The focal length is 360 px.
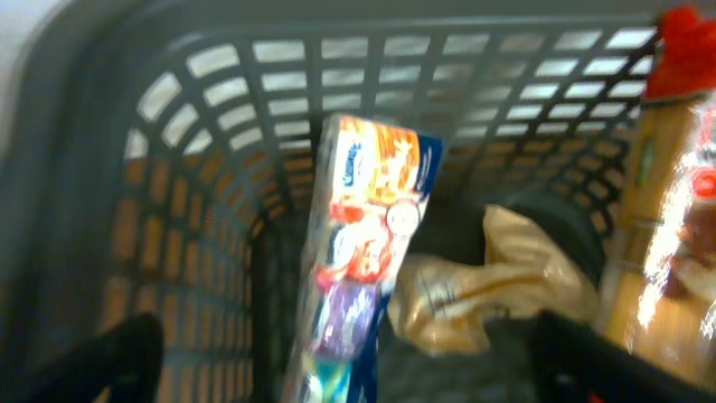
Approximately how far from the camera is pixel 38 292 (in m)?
0.116

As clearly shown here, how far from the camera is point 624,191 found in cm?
23.7

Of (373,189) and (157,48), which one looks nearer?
(157,48)

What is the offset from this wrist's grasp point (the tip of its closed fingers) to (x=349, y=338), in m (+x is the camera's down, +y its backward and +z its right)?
(0.060, -0.154, -0.005)

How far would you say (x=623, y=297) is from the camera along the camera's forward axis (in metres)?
0.223

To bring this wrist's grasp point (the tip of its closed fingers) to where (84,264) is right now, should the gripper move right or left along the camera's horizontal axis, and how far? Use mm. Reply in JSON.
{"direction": "left", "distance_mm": 102}

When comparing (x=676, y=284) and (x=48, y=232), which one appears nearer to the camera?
(x=48, y=232)

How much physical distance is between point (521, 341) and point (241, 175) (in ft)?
0.984

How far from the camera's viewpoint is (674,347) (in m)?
0.207

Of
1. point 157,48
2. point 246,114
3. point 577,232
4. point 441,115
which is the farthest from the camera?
point 577,232

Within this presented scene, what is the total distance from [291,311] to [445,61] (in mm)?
254

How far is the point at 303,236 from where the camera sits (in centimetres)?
37.5

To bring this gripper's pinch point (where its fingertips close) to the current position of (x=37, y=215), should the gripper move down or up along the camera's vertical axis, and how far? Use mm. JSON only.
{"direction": "up", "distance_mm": 29}

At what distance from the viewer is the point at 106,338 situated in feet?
0.232

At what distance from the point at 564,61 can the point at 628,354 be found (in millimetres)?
216

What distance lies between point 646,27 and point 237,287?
33.2cm

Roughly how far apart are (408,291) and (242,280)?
145mm

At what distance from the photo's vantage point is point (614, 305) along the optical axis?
8.93 inches

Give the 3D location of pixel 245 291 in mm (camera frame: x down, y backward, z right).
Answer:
(77, -314, -98)

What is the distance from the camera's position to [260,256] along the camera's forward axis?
0.357 metres

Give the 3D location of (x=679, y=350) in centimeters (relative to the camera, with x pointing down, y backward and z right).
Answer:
(8.5, -20.6, 18.4)

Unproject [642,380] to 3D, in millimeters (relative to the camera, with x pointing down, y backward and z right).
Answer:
(32, -65, 51)

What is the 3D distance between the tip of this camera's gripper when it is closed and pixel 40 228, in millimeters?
112

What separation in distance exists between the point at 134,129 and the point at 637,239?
11.38 inches

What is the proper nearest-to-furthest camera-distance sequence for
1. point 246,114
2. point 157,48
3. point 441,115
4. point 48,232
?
point 48,232 → point 157,48 → point 246,114 → point 441,115

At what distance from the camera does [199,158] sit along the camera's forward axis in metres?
0.230

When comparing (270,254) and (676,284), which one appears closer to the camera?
(676,284)
